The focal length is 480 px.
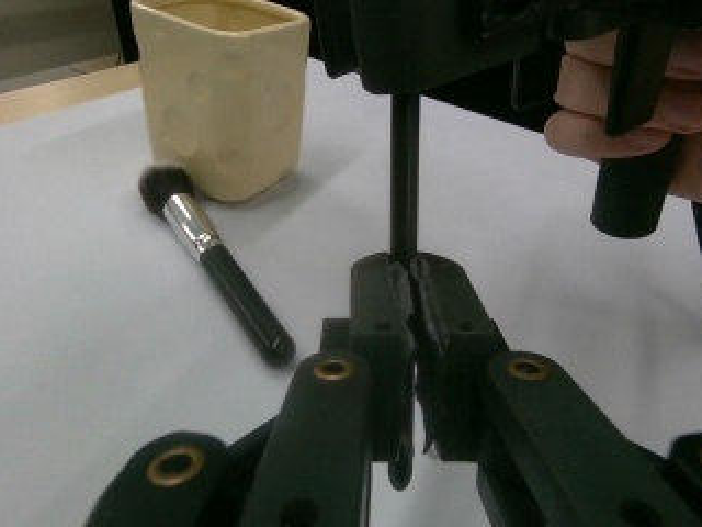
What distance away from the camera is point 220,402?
205 mm

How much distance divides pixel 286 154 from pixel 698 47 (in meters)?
0.238

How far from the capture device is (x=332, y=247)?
0.980ft

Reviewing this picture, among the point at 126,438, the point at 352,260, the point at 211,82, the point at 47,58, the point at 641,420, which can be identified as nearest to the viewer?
the point at 126,438

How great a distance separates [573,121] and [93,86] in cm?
46.9

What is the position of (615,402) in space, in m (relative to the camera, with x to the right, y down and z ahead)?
(0.133, 0.070, 0.236)

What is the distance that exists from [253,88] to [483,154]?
0.789ft

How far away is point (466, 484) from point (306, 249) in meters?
0.159

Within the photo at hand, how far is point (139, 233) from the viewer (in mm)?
282

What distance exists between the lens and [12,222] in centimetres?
27.3

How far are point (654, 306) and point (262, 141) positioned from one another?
270mm

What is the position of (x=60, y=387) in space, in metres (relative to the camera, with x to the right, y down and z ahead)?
(-0.121, 0.052, 0.199)

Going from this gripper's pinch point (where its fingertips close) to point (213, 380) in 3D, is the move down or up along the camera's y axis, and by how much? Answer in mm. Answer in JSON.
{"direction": "down", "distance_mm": 45}

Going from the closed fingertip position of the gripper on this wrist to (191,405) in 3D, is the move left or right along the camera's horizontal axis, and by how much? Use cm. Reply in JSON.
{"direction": "left", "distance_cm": 7.9}

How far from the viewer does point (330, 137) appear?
16.32 inches

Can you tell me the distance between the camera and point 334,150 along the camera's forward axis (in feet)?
1.309

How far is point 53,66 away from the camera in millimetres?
1401

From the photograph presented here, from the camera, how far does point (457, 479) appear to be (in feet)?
0.634

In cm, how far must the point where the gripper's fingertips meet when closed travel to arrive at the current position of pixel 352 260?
17.9

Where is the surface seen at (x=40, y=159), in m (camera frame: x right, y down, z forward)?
(-0.213, -0.072, 0.328)

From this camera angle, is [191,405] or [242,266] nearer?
[191,405]

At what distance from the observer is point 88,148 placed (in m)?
0.346

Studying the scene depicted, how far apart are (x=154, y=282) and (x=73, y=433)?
8.9 cm

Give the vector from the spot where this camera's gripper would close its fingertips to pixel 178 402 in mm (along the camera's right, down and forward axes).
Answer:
(-84, 51, 88)

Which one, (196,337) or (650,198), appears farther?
(196,337)

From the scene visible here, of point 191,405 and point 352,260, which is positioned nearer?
point 191,405

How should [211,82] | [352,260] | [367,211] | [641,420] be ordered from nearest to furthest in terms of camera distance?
[641,420] → [211,82] → [352,260] → [367,211]
